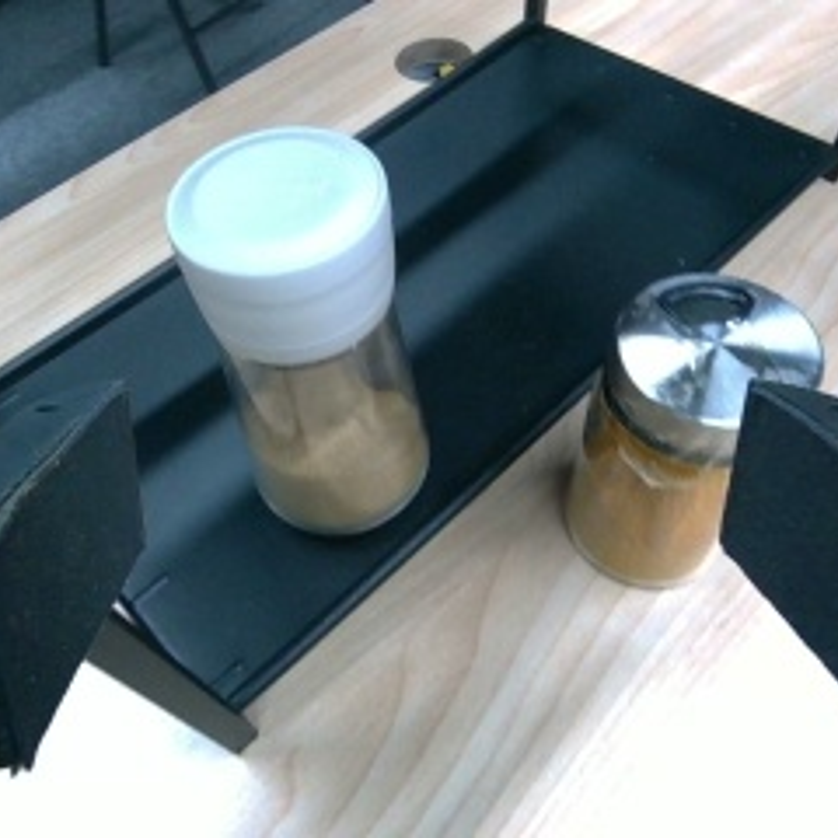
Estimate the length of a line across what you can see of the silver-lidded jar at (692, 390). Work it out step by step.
Actual span ≈ 10.9 cm
Edges: (585, 557), (759, 287)
Span in pixels = √((759 - 585)² + (557 - 287)²) = 321 px
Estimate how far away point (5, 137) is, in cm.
218.8
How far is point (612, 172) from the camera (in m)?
0.40
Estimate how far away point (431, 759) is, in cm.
24.8
